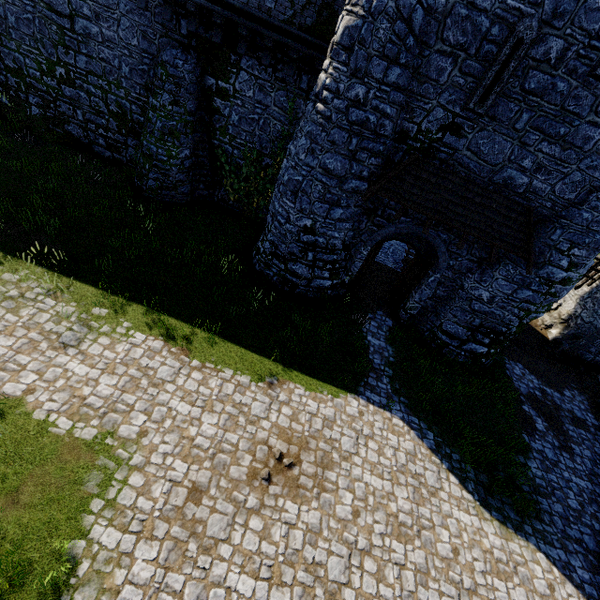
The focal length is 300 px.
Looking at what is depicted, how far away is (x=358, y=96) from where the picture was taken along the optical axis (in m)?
8.57

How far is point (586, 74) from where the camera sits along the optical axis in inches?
307

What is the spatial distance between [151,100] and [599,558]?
22.3 meters

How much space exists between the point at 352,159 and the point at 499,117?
4296 millimetres

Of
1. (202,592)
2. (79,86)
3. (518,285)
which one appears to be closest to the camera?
(202,592)

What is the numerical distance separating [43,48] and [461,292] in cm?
2072

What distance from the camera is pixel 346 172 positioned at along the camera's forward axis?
32.4 ft

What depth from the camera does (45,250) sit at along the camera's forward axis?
9.06 metres

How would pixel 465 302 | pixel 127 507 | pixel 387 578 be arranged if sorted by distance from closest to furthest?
1. pixel 127 507
2. pixel 387 578
3. pixel 465 302

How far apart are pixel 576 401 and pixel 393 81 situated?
16.3 meters

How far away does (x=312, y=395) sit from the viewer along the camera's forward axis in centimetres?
941

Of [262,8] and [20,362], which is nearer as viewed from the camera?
[20,362]

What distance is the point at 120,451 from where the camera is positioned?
6.75 meters

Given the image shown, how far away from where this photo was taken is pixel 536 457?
36.4 feet

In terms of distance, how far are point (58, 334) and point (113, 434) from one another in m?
3.41

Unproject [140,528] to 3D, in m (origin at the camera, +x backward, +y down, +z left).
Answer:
(-5.98, 4.55, 3.19)

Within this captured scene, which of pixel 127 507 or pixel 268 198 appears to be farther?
pixel 268 198

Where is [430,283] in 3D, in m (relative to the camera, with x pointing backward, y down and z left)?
(-12.41, -0.68, -5.41)

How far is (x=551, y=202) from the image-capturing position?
32.1 ft

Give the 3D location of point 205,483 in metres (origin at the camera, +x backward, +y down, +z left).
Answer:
(-6.85, 4.19, 2.15)

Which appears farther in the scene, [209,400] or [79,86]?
[79,86]

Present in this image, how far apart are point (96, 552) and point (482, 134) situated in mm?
13864

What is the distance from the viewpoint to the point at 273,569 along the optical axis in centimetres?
620
